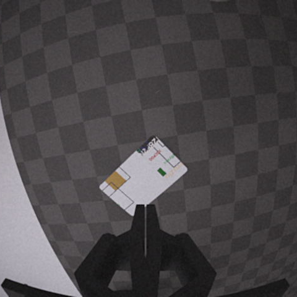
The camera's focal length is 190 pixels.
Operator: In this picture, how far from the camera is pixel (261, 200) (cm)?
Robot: I'd say 21 centimetres.
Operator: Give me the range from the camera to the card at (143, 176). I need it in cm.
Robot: 21 centimetres.
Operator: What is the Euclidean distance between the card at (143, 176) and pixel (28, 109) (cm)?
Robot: I get 15 centimetres.
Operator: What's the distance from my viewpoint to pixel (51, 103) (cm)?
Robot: Its depth is about 19 centimetres.
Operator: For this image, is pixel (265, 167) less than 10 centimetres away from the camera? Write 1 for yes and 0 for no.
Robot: 0
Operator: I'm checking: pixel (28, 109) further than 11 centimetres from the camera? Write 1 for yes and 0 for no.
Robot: 1
